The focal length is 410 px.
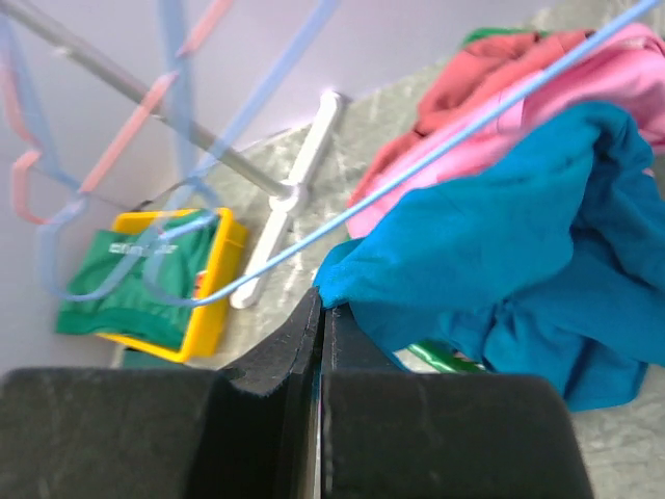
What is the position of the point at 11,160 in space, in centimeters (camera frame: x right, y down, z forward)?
(-64.8, -17.1, 79.6)

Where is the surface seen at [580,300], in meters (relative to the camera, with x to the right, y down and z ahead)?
(0.190, 0.042, 0.321)

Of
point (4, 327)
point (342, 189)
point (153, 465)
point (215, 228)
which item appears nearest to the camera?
point (153, 465)

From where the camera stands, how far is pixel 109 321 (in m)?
0.735

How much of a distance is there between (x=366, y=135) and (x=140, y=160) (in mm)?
496

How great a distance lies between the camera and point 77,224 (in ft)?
2.859

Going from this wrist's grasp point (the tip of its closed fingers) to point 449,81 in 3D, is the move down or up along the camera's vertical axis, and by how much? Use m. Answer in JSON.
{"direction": "up", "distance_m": 0.206}

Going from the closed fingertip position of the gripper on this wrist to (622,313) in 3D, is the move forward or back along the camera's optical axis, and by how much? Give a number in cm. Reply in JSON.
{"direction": "forward", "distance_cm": 16.1}

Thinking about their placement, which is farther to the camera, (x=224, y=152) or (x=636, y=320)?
(x=224, y=152)

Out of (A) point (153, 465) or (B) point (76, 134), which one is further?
(B) point (76, 134)

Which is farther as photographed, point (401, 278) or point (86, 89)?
point (86, 89)

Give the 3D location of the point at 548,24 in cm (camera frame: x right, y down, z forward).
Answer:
(26.3, -28.3, 51.2)

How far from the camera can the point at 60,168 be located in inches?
33.00

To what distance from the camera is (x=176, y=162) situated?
842mm

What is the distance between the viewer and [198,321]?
1.996 ft

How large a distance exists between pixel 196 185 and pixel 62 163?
0.924 ft

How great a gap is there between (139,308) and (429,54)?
637 mm

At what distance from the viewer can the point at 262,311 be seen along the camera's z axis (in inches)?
24.38

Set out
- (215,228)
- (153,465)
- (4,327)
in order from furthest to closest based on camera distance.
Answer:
(4,327), (215,228), (153,465)

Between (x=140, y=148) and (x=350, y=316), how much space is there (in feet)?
2.691

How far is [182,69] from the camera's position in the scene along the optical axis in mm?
605

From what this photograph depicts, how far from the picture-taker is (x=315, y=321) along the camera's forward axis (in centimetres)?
10.7

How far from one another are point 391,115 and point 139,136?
48.4cm

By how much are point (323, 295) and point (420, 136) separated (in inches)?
14.46

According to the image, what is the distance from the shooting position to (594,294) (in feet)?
1.043

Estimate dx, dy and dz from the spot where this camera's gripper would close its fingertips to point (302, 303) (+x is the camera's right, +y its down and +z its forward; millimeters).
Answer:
(-6, -2, -25)

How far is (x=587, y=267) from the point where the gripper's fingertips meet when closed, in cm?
26.3
